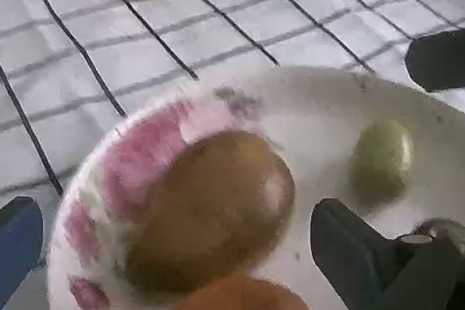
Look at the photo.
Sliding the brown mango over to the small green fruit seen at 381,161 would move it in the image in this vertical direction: up.
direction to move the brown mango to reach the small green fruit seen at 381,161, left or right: right
